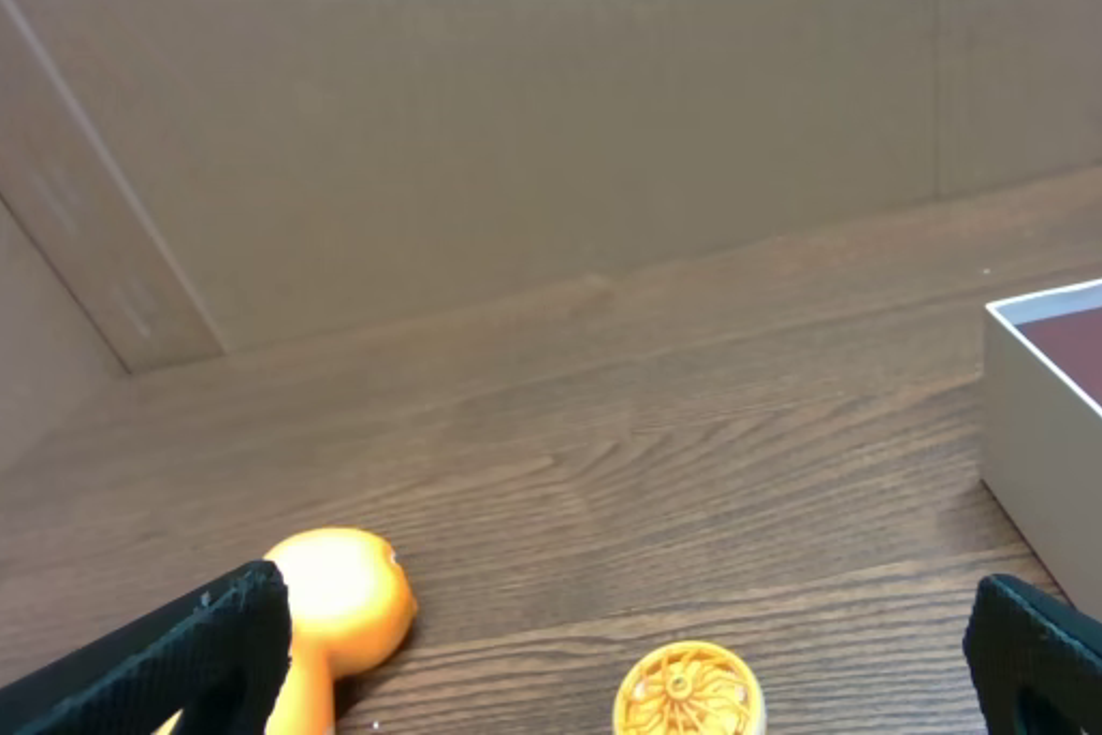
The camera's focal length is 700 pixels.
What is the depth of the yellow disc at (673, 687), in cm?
24.0
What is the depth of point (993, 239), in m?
0.508
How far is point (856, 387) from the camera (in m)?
0.398
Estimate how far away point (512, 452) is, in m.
0.418
